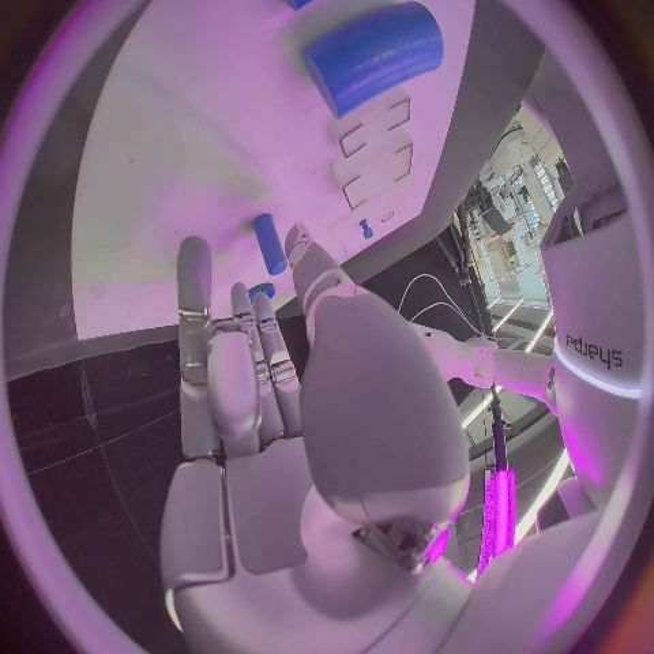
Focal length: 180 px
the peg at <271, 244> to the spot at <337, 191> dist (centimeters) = 8.7
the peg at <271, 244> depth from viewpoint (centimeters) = 13.1
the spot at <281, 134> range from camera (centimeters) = 8.8
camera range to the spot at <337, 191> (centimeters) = 16.5
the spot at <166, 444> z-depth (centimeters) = 53.7
